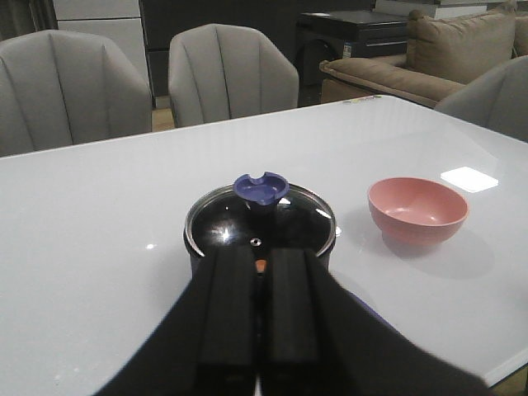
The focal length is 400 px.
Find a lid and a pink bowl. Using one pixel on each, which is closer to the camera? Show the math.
Lid: at (223, 219), depth ≈ 45.8 cm
Pink bowl: at (417, 210), depth ≈ 60.7 cm
Compare the depths: 45.8 < 60.7
Answer: lid
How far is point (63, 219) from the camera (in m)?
0.618
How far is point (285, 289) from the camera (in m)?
0.096
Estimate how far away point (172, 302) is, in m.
0.466
